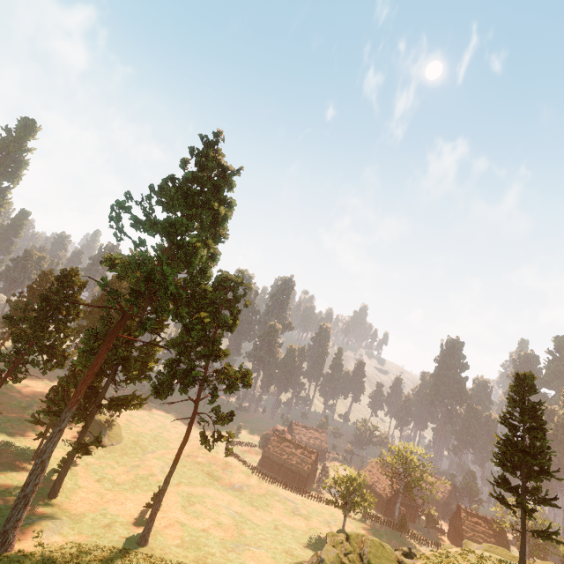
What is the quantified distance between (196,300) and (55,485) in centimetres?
2739

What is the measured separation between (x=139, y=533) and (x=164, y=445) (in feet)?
105

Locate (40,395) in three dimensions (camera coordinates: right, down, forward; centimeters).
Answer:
(-5246, 2456, 6116)

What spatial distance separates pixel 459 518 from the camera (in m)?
60.3

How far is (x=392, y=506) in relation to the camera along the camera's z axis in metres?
63.4

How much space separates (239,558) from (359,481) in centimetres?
2125

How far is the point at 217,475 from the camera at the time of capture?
53.5 metres

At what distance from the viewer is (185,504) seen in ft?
135

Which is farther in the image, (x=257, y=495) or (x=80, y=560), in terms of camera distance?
(x=257, y=495)

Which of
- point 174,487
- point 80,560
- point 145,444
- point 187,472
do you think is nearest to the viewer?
point 80,560

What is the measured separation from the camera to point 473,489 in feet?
255

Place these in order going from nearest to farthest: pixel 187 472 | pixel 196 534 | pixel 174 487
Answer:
1. pixel 196 534
2. pixel 174 487
3. pixel 187 472

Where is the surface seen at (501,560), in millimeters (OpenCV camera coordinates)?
(19322, 24433, 24781)

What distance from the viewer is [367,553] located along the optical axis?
23.5 metres

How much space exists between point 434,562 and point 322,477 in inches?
2060

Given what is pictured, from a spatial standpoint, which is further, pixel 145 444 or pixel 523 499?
pixel 145 444

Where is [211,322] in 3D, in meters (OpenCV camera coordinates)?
(-7.93, 4.64, 31.94)

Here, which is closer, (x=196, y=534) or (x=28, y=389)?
(x=196, y=534)

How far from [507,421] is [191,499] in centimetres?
4360

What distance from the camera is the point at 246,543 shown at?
3509 centimetres

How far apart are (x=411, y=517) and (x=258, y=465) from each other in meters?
36.8

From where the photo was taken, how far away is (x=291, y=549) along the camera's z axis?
35.6m

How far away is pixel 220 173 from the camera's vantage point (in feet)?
116
